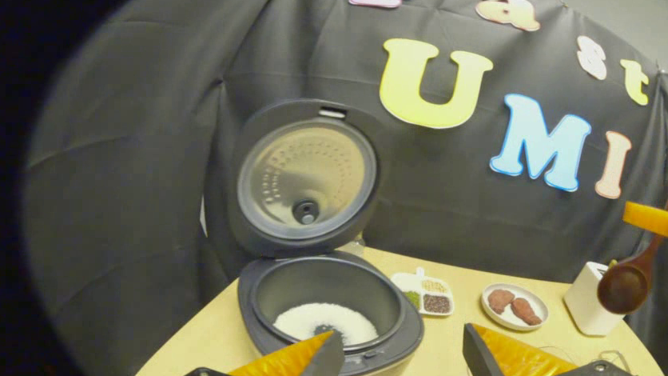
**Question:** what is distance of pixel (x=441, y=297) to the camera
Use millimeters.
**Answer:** 537 millimeters.

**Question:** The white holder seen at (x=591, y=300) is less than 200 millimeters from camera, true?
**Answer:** Nope.

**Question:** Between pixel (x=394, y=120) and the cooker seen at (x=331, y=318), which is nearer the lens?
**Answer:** The cooker seen at (x=331, y=318).

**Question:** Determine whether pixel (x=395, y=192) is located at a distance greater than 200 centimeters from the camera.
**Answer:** Nope.

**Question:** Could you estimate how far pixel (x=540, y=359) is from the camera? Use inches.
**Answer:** 2.3 inches.

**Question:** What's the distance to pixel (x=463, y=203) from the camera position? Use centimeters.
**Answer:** 73.4 centimeters.

